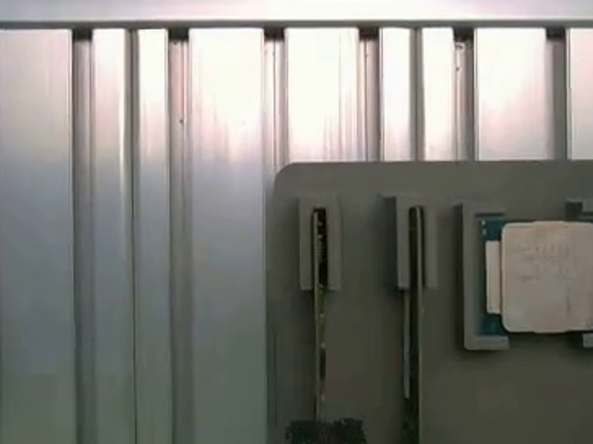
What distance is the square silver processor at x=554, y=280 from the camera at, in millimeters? 250mm
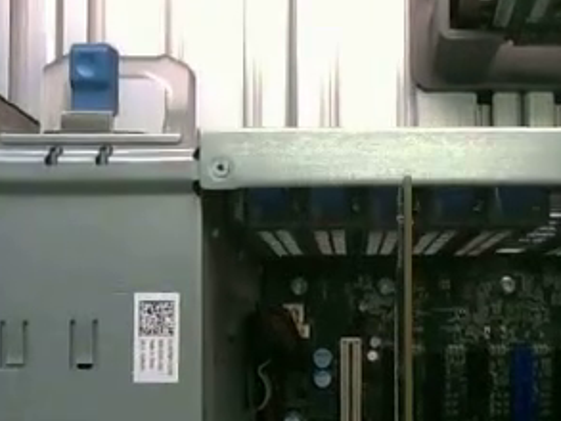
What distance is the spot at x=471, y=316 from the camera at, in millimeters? 352mm
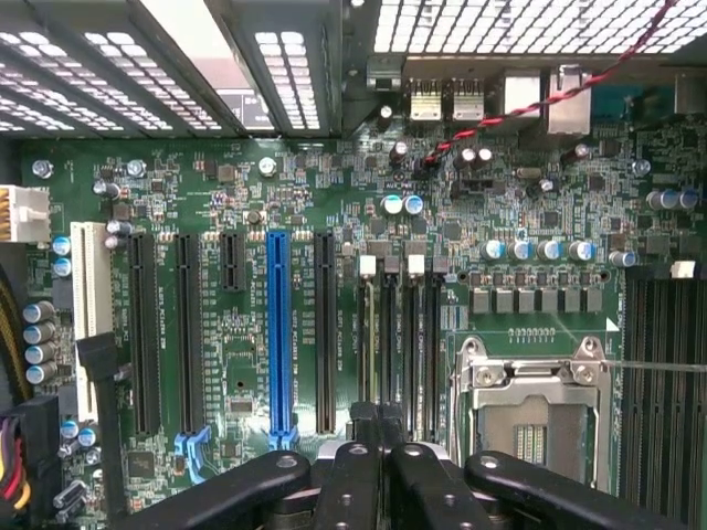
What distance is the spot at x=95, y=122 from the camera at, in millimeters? 170mm
